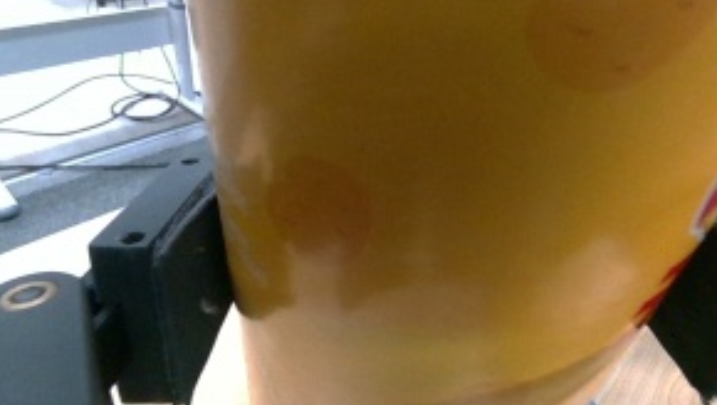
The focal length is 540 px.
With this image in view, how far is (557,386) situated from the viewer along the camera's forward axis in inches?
3.06

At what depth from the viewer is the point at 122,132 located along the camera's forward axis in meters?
1.902

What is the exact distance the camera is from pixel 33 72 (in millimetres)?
2236

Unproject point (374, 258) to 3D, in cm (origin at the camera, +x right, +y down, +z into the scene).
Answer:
(0.2, 0.6, 6.1)

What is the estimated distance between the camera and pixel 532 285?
6.1 cm

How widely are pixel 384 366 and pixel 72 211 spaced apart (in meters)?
1.646

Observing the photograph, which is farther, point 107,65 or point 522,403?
point 107,65

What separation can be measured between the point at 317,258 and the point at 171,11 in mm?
2051

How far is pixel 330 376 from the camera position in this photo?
7.8 centimetres

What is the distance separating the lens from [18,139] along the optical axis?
71.45 inches

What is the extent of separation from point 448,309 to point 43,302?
0.051m

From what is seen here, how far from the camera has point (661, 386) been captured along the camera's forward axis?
0.401m

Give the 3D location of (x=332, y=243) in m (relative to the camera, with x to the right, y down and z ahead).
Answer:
(-0.003, 0.005, 0.062)

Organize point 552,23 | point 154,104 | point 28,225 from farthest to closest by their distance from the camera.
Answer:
1. point 154,104
2. point 28,225
3. point 552,23

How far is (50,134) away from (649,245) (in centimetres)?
204.2

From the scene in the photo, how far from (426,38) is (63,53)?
2011 mm

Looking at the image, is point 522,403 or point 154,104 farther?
point 154,104

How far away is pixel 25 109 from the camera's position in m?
1.986

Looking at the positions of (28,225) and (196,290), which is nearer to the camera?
(196,290)

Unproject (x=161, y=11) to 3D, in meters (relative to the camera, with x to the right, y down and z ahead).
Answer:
(-0.694, -0.680, 1.927)

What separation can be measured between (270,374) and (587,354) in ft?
0.161

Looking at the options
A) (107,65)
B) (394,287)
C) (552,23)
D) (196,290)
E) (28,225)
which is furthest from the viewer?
(107,65)

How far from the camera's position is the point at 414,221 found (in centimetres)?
5.6
